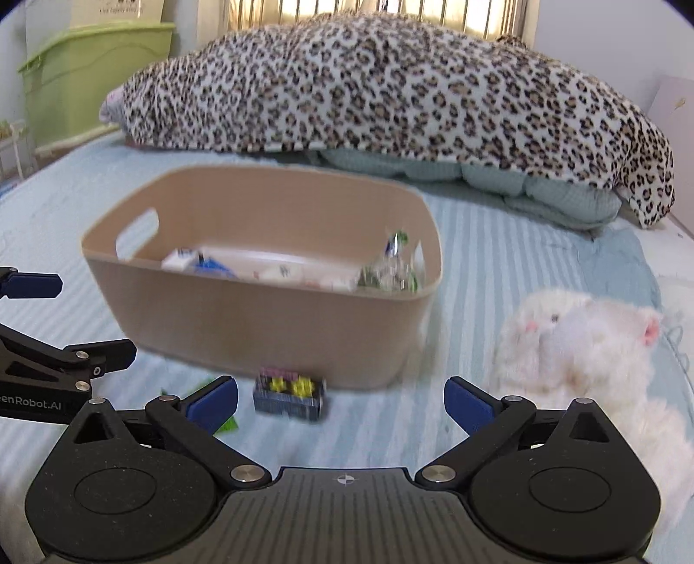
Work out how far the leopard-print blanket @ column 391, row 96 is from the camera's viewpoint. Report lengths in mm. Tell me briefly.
The depth is 499 millimeters.
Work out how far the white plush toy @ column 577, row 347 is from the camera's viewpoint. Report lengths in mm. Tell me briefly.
The depth is 162 millimeters.
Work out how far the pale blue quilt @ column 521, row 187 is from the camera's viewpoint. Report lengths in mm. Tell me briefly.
The depth is 568 millimeters.
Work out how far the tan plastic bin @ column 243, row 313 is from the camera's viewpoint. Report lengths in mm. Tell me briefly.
The depth is 198 millimeters.
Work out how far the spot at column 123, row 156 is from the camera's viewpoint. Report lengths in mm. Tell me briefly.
The depth is 688 millimeters.
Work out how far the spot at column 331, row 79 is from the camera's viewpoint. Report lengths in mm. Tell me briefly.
The depth is 507 millimeters.
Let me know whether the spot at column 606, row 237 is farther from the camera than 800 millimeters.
nope
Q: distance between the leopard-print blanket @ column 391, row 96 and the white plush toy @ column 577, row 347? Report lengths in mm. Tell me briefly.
Just about 531 millimeters.
